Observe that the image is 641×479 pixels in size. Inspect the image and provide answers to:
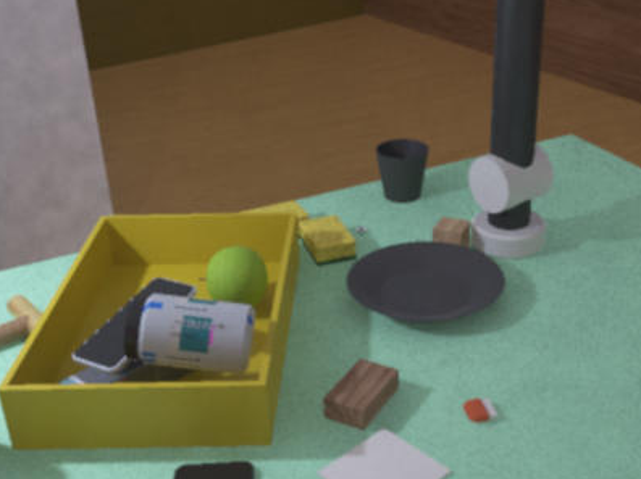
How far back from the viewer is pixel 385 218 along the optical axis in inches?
53.86

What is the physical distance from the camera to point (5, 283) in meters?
1.26

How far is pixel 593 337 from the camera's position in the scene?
106.4 centimetres

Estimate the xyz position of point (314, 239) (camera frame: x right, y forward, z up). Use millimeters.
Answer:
(-8, 1256, 0)

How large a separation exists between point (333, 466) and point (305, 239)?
0.45 m

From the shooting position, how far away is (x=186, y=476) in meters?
0.89

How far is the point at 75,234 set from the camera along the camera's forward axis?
2628 millimetres

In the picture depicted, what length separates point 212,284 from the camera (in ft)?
3.67

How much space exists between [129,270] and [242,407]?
0.41 metres

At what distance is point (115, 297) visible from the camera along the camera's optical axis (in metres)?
1.20

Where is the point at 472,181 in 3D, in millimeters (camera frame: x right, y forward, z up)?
(206, 1240, 79)

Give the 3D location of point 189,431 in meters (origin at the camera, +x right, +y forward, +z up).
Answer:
(-0.129, 0.927, -0.191)

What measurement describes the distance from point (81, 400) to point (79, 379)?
0.209 feet

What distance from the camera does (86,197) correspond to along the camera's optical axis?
8.521ft

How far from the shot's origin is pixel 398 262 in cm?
122.6
